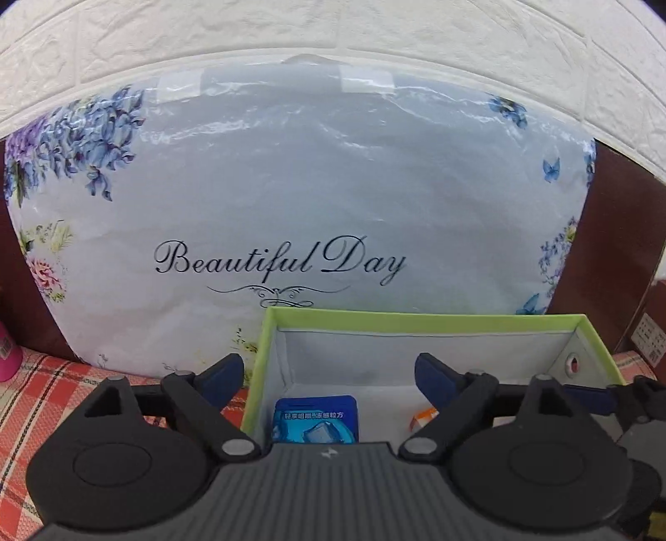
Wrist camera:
For this image, determine the depth of the spot at pixel <127, 90>. Report lengths in mm.
=> 135 millimetres
For this image, determine the depth of the spot at pixel <229, 177>. Report lengths in mm.
=> 168 millimetres
For this image, determine the depth of the spot at pixel <480, 229>. Report lengths in mm.
=> 192 millimetres
For this image, determine the depth of the spot at pixel <140, 311>. Report lengths in mm.
=> 220 millimetres
For this image, determine the depth of the spot at pixel <115, 110>. Report lengths in mm.
=> 137 millimetres
For this image, determine the depth of the spot at pixel <297, 480>. Report lengths in mm.
=> 50 millimetres
Give the depth of the spot at pixel <396, 190> relative to the camera. Report lengths in mm.
=> 177 millimetres
If you stretched a string from the spot at pixel <396, 190> straight to the spot at pixel <480, 229>, how long would it be (mm)?
=> 68 millimetres
